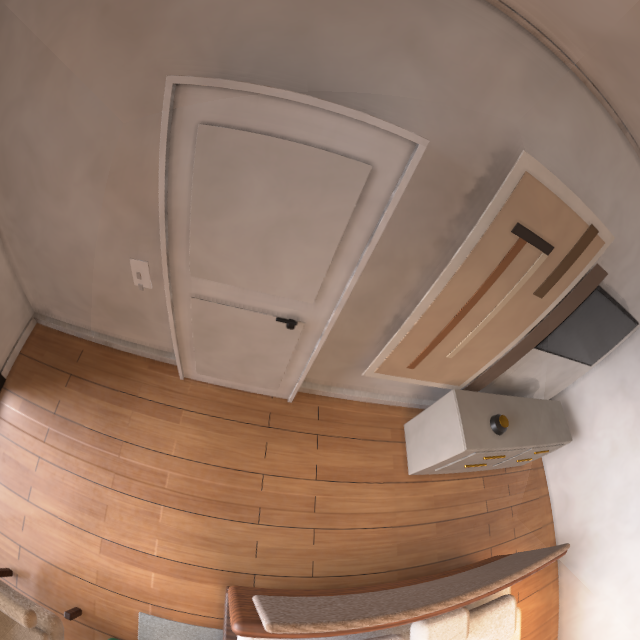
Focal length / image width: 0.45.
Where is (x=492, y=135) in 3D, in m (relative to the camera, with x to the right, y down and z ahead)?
(0.739, -0.791, 0.917)

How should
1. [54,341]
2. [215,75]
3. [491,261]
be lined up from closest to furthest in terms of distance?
1. [215,75]
2. [491,261]
3. [54,341]

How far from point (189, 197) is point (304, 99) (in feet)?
2.021

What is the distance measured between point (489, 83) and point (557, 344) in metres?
1.960

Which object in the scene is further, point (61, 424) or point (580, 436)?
point (580, 436)

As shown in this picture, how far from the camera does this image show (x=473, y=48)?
2.125ft

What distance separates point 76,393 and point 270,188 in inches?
88.06

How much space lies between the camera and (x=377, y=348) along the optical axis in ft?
6.766

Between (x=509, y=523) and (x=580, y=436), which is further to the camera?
(x=580, y=436)

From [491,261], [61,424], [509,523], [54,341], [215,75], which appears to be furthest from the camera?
[509,523]

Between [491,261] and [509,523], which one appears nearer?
[491,261]

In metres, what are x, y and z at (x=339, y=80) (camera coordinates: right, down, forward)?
(0.073, -0.895, 0.829)

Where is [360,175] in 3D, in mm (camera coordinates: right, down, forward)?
(150, -536, 983)

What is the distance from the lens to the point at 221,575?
133.6cm

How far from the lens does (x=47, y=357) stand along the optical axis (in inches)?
70.44

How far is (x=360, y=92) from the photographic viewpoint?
2.827ft

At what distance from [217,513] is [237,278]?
160.0cm

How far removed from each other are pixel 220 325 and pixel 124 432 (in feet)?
3.972

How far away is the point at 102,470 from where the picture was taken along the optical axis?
1.495 metres

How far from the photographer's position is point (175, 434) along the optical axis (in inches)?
74.51

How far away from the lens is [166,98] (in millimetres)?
716

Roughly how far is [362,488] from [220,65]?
2.755 meters

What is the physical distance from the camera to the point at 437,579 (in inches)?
46.63
